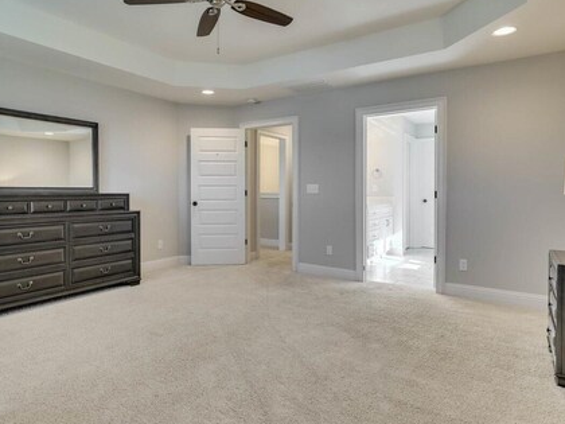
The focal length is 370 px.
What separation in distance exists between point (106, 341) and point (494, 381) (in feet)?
8.43

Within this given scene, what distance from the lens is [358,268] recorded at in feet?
15.5

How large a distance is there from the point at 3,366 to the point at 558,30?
4.77 metres

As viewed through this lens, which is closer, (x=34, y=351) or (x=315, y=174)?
(x=34, y=351)

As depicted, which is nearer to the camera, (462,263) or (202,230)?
(462,263)

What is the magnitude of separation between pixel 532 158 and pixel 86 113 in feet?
16.0

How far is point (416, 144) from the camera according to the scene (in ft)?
26.0

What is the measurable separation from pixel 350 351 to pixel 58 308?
2.71 metres

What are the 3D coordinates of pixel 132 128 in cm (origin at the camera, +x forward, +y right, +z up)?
(484, -206, 114)

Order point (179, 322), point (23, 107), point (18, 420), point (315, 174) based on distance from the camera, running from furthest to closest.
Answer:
point (315, 174) → point (23, 107) → point (179, 322) → point (18, 420)

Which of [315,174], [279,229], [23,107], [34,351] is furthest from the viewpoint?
[279,229]

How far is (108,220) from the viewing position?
3.95 m

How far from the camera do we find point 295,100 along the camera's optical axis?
5142 millimetres

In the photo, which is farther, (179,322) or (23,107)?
(23,107)

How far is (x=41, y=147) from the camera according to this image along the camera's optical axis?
3787 millimetres

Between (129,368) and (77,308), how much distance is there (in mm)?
1499

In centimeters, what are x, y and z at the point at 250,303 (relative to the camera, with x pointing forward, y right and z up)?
(366, -33, -90)

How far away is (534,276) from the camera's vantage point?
148 inches

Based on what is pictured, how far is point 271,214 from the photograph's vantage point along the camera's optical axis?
293 inches

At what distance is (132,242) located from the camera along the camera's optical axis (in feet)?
13.8

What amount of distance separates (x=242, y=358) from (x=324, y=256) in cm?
271

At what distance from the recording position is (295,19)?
136 inches

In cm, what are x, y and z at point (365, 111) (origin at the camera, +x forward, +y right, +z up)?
(459, 101, 126)
